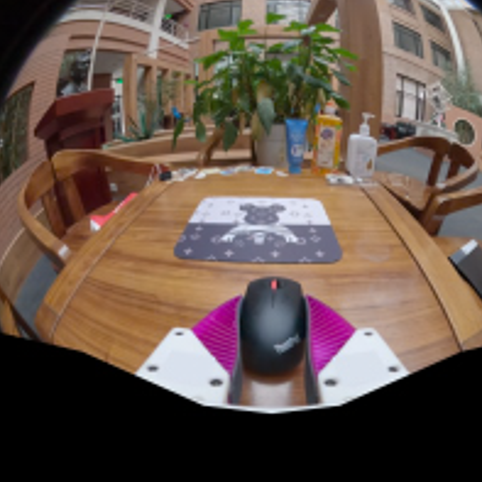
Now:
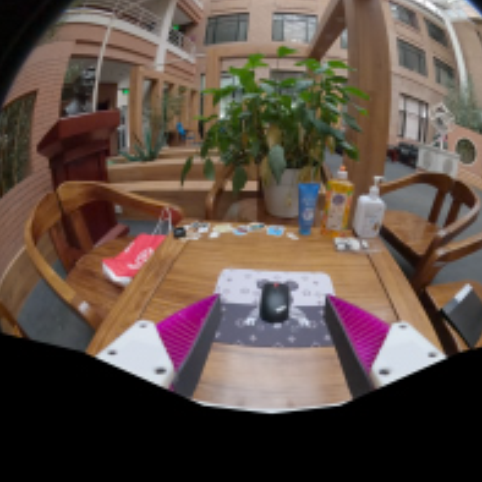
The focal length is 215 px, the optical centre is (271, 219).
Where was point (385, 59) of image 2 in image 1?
[375, 31]
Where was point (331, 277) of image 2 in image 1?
[322, 203]
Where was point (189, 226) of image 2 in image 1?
[176, 171]
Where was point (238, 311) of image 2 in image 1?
[216, 230]
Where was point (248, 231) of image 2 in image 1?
[235, 172]
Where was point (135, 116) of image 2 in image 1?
[130, 101]
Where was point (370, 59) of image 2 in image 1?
[361, 31]
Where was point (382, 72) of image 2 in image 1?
[373, 42]
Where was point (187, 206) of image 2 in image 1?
hidden
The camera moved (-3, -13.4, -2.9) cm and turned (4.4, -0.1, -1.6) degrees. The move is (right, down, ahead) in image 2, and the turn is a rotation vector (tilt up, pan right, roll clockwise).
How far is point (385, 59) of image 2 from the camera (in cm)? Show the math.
Same point in image 1: (375, 31)
Lens distortion: too large to triangulate
Depth by eye ≈ 118.0 cm
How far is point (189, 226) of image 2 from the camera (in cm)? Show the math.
Same point in image 1: (176, 171)
Lens distortion: too large to triangulate
Depth by eye ≈ 67.8 cm
